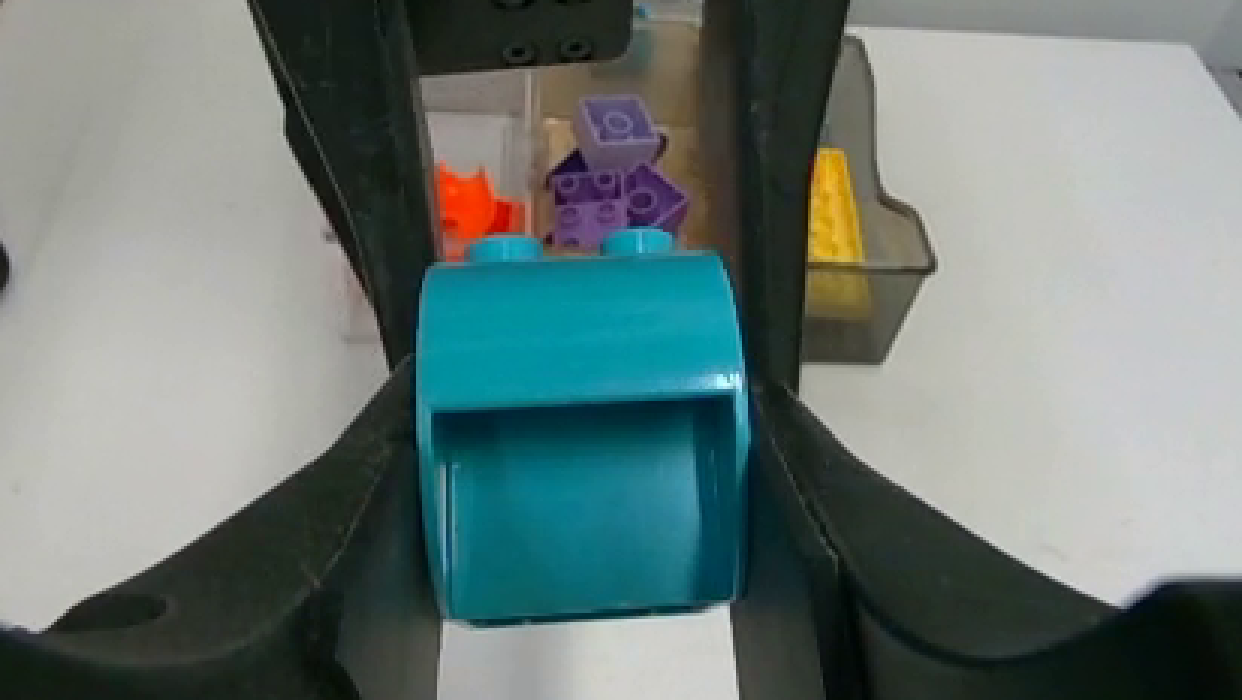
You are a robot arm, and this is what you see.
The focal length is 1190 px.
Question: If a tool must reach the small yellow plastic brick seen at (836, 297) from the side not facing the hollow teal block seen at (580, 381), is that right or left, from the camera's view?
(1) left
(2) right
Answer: (2) right

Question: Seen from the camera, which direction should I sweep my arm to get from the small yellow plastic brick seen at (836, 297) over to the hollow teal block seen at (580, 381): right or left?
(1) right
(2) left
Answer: (2) left

